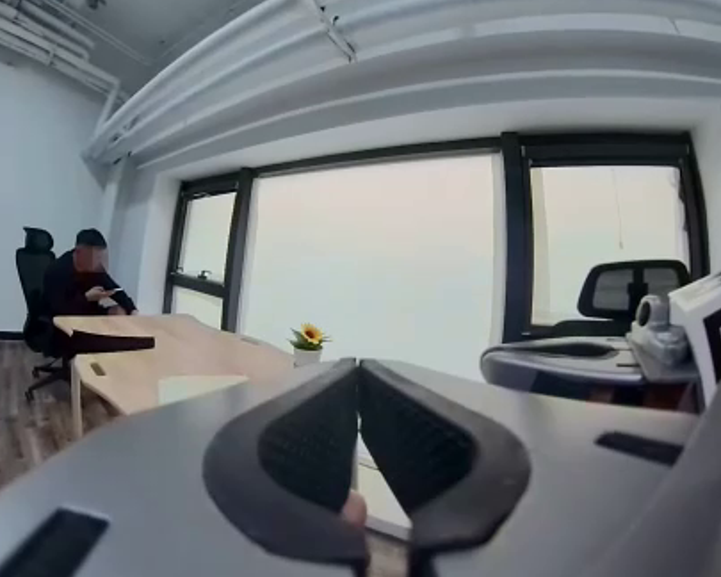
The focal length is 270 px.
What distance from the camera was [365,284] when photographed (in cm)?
145.2

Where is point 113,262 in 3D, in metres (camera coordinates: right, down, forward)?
(-2.526, -0.136, 2.184)

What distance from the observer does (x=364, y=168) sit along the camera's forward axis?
4.697 ft

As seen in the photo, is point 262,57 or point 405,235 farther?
point 405,235

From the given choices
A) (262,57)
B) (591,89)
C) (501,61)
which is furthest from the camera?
(262,57)

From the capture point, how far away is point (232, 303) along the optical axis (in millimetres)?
1774

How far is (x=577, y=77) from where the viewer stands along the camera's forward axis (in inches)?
25.71

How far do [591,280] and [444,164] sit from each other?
34.43 inches

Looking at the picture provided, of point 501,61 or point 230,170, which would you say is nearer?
point 501,61

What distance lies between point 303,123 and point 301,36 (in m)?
0.452

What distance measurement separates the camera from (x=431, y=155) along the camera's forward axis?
1.235 metres

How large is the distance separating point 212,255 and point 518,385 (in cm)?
227.3

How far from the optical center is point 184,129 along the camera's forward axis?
1.566 metres

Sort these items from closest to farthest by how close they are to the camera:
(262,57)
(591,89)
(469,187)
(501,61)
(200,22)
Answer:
1. (591,89)
2. (501,61)
3. (262,57)
4. (469,187)
5. (200,22)

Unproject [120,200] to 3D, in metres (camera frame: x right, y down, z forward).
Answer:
(-2.482, -0.778, 2.104)

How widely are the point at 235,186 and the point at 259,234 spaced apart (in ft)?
1.423

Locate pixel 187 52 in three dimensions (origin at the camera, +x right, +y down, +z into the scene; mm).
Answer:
(-828, -1058, 813)

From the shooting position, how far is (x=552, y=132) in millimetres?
932

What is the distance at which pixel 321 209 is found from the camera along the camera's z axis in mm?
1562

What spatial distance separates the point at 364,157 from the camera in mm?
1360

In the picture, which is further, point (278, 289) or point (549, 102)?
point (278, 289)

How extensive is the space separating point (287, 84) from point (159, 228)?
1.771 meters

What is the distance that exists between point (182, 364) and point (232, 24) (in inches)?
52.13
